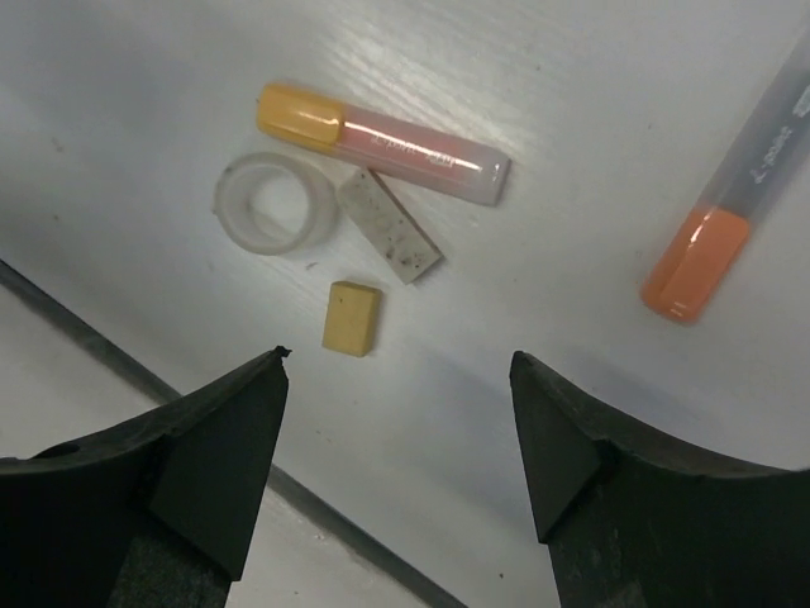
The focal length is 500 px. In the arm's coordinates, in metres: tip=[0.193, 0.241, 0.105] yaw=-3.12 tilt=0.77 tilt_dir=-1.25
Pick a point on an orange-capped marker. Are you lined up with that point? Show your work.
Orange-capped marker: pixel (741, 152)
Going straight down, the gripper lands at: (456, 316)
Offset right in the picture ≈ 0.110 m
Offset up in the picture ≈ 0.069 m
Picture right, in the arm's axes = (cos(yaw), sin(yaw)) = (cos(-3.12), sin(-3.12)) = (-1.000, -0.022)
Picture up, in the arm's axes = (-sin(yaw), cos(yaw)) = (0.022, -1.000)
Move = offset right * picture right + offset up * picture up = 0.110 * (-1.000, -0.022) + 0.069 * (0.022, -1.000) = (-0.108, -0.071) m
New position = tip + move = (0.193, 0.241) + (-0.108, -0.071) = (0.085, 0.170) m
Length of the move = sqrt((-0.108)^2 + (-0.071)^2) = 0.129 m
Lined up (within 0.02 m)? 0.129 >= 0.02, so no
